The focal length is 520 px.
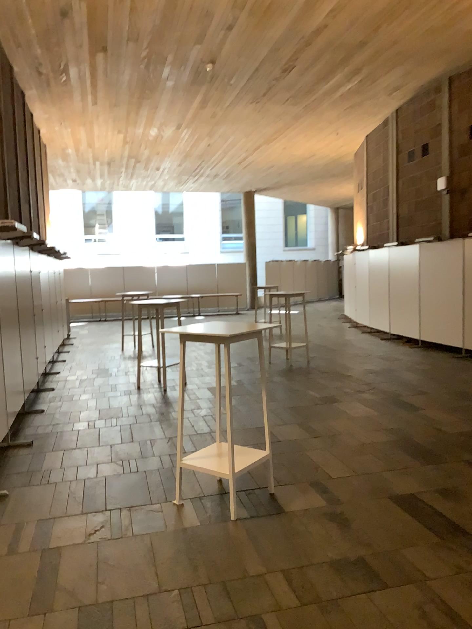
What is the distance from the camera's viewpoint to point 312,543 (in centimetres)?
294

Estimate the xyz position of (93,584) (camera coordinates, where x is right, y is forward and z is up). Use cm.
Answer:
(-71, 262, -139)

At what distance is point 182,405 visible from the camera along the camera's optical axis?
3.56 metres

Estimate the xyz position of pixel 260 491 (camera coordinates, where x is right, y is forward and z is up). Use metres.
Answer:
(0.18, 3.61, -1.27)

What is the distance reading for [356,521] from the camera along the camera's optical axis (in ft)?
10.4

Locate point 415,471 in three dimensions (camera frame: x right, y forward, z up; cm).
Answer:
(133, 386, -121)

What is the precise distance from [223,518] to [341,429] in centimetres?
189

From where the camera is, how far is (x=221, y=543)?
296 centimetres

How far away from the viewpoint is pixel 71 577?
269 centimetres

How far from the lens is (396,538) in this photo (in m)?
2.95

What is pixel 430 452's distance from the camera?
166 inches

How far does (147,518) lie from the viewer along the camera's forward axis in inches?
129

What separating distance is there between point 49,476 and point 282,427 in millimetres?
2119

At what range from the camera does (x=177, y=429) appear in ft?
11.4
